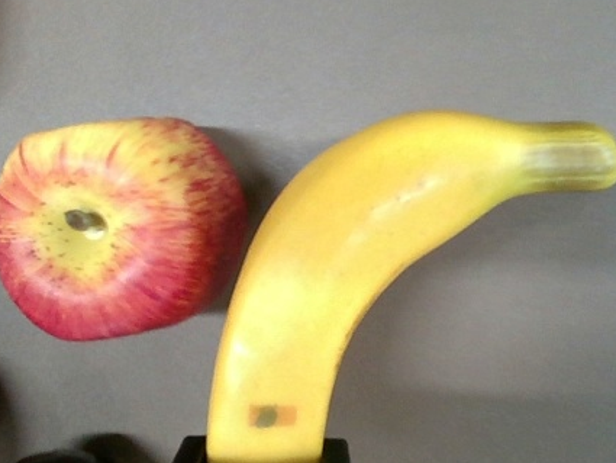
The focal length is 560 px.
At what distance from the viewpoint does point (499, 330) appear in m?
0.192

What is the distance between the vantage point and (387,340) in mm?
200

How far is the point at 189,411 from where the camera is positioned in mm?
216

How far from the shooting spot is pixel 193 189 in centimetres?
15.3

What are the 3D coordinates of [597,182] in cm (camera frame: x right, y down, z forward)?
(7.6, -1.3, 14.9)

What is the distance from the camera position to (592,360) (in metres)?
0.187

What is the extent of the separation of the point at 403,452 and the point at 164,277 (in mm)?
113

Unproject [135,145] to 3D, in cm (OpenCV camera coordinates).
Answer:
(-4.5, -2.2, 14.8)

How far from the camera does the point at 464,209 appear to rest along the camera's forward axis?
0.142 metres

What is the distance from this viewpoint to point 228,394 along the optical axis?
138 millimetres

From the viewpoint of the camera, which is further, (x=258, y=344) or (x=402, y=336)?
(x=402, y=336)

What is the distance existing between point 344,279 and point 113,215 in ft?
0.210

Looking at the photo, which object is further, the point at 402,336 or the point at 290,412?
the point at 402,336

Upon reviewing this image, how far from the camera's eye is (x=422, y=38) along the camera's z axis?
0.191 m

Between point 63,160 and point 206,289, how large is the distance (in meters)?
0.052

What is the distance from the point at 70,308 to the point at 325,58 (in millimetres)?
116

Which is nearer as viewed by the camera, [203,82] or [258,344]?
[258,344]

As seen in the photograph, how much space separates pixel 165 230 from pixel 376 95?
8.9 centimetres

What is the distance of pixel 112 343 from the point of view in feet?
0.721

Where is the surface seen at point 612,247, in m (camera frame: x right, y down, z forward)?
(0.099, 0.005, 0.184)

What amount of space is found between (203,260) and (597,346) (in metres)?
0.134
